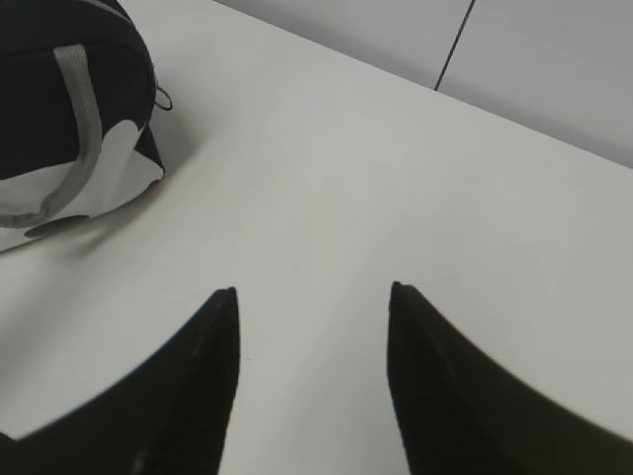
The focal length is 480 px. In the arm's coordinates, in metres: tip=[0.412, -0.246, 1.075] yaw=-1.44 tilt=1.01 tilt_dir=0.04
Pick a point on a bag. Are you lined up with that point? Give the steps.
Bag: pixel (80, 153)
Going straight down, the gripper lands at: (256, 468)
Gap right in the image ≈ -0.148 m
Gap up in the image ≈ 0.204 m
Image right, in the arm's axes = (cos(yaw), sin(yaw)) = (cos(-1.44), sin(-1.44)) = (0.130, -0.991)
Image up, in the arm's axes = (-sin(yaw), cos(yaw)) = (0.991, 0.130)
Move = gap right × image right + gap up × image up = -0.148 × (0.130, -0.991) + 0.204 × (0.991, 0.130) = (0.183, 0.173) m
New position = tip + move = (0.412, -0.246) + (0.183, 0.173) = (0.595, -0.073) m
Distance to move = √(0.183² + 0.173²) = 0.252 m
Lined up (within 0.02 m)? 0.252 ≥ 0.02, so no
